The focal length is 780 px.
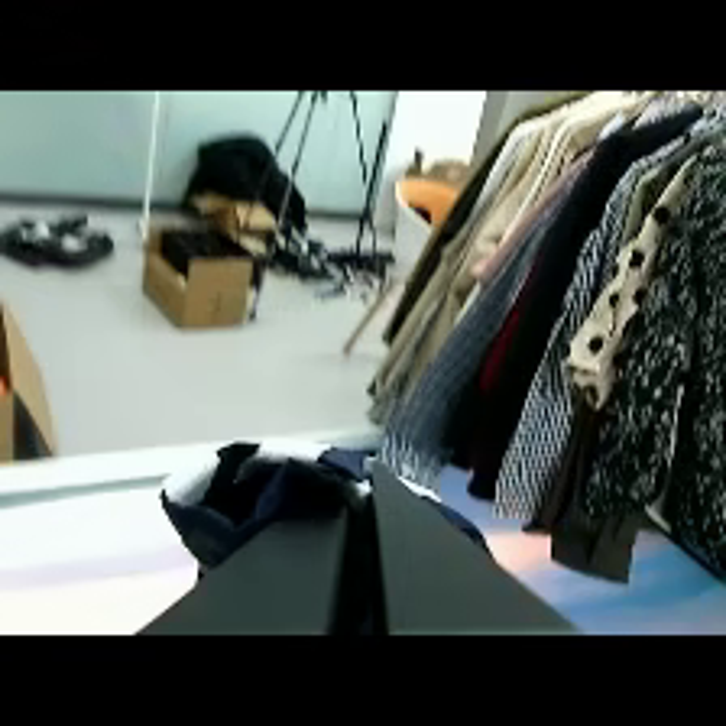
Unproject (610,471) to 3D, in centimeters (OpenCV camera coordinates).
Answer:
(40.9, 14.4, 116.8)

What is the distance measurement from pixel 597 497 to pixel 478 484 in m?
0.204

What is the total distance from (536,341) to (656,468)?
259 millimetres

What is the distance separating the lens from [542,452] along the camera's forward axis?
1.220 metres

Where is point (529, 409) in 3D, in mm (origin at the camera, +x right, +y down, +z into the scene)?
(297, 53, 1210)

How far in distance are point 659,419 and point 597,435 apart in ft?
0.308

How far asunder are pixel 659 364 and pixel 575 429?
165 mm

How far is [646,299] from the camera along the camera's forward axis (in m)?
1.095

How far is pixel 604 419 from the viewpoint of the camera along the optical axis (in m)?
1.172

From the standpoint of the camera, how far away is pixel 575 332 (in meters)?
1.161

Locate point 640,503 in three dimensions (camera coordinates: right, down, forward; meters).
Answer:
(0.455, 0.194, 1.175)

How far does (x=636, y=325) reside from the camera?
1.110 m

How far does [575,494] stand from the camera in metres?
1.219

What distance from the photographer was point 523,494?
124.9 cm

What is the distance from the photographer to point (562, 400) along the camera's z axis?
1187mm

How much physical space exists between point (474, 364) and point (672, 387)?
331mm

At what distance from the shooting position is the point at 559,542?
1.248 m

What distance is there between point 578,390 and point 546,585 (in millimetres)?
295
